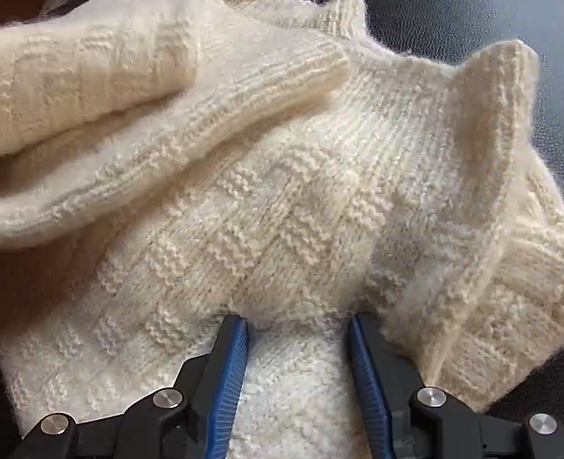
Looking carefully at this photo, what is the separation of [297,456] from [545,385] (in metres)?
0.107

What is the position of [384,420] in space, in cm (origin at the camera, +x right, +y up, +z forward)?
(2.2, -4.1, 7.2)

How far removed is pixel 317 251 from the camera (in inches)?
4.81

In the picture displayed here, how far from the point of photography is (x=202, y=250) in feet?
0.423

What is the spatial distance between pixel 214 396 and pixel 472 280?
0.073 meters

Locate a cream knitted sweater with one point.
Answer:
(303, 194)

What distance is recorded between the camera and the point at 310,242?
0.123 meters

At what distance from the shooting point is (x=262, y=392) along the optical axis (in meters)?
0.106

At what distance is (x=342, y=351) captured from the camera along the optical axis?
0.362 ft

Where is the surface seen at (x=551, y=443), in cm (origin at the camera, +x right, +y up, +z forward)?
(5.4, -4.4, 5.4)

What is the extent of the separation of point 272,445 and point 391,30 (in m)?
0.248

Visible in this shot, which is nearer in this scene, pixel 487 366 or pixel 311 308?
pixel 487 366

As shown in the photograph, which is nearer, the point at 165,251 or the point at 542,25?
the point at 165,251

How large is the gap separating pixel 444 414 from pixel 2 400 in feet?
0.939

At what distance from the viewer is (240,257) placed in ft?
0.414

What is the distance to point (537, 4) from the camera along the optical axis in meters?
0.201

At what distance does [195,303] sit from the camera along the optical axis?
128 mm

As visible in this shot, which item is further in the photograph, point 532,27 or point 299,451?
point 532,27
